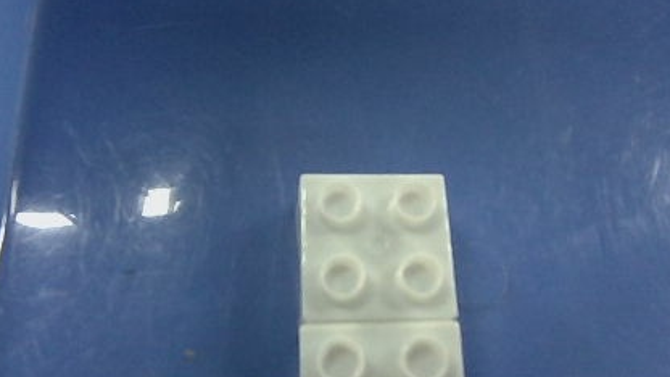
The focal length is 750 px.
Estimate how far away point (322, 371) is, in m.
0.145
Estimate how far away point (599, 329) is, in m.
0.174
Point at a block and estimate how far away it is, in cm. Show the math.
Location: (377, 265)
Endpoints: (302, 248), (450, 245)
Size in pixels = sqrt((450 - 302)**2 + (248 - 245)**2) = 148 px
Real size ~ 3.1 cm
Depth = focal length * real size / size in pixels = 750 * 3.1 / 148 = 15.7 cm
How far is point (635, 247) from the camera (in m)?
0.183
